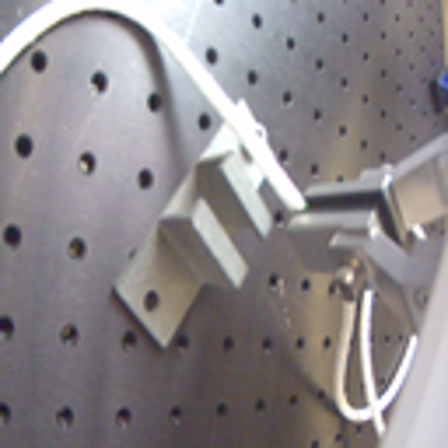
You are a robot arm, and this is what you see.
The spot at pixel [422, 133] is 0.000m above the tabletop.
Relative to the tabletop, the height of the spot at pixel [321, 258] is 0.052m.
